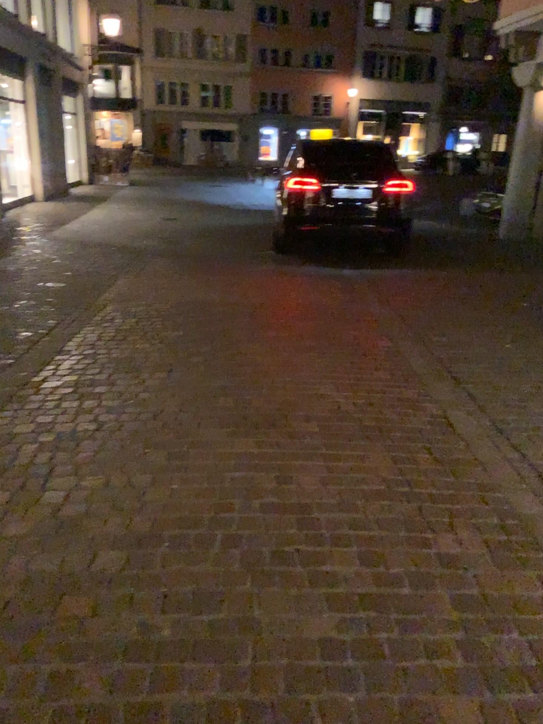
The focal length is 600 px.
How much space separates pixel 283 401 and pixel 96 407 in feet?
3.50

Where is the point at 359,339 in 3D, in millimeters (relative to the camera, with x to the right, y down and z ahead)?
(699, -115, 4711)

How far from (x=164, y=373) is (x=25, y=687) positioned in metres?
2.42

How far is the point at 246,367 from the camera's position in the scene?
4.03m

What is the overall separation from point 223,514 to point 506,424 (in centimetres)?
183

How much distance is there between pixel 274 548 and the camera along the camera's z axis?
7.24ft

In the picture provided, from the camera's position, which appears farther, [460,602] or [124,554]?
[124,554]

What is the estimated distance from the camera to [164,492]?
256 cm

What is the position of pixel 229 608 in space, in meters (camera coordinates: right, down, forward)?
(-0.13, 0.81, 1.91)

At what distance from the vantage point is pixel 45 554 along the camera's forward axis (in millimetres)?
2164

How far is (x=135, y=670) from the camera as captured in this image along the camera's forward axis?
1674 millimetres

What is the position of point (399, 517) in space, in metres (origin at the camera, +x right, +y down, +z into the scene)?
(0.52, 0.67, 2.44)

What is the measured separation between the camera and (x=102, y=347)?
4.41 m

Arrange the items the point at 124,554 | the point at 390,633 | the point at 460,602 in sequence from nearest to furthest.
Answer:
the point at 390,633, the point at 460,602, the point at 124,554

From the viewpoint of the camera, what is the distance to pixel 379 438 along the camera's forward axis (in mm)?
3119

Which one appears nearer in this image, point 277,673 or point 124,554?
point 277,673

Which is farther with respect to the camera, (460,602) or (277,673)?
(460,602)

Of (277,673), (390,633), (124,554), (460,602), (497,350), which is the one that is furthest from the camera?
(497,350)

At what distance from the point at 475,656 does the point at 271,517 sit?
90cm

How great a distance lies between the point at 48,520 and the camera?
2367mm

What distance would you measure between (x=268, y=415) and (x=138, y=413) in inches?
28.5

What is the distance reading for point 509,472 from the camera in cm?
287

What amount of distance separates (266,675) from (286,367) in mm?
2516
